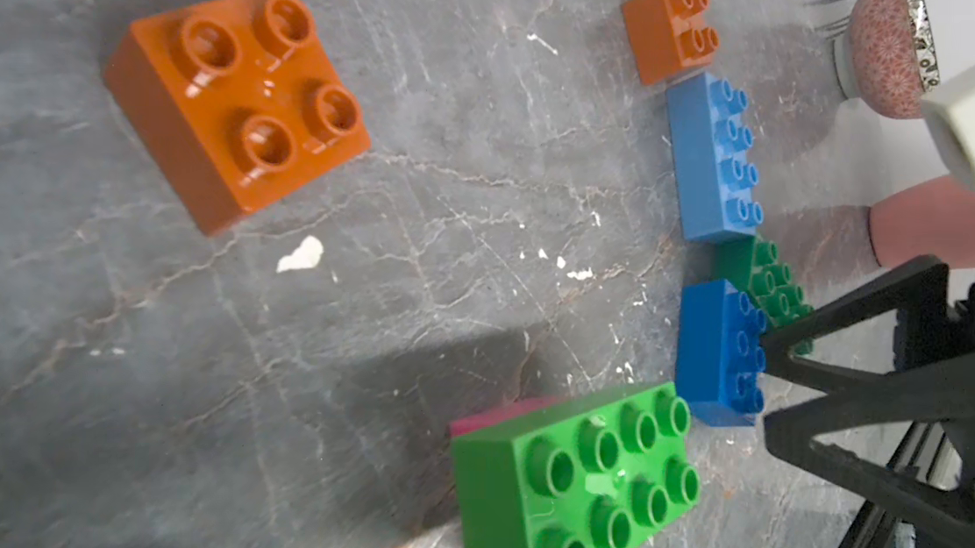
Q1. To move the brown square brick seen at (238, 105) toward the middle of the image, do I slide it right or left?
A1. right

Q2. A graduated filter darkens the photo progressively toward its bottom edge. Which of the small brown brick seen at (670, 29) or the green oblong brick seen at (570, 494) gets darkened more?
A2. the green oblong brick

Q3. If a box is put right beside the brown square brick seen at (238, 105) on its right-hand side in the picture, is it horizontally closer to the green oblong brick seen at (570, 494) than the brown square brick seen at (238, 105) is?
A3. yes

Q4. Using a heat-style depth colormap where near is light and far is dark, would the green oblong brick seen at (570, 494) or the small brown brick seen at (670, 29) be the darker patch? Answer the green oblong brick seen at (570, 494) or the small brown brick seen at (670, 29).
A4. the small brown brick

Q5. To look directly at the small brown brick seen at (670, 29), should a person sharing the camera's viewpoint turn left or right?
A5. right

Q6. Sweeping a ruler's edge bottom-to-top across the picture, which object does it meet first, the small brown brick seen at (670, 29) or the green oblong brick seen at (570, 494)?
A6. the green oblong brick

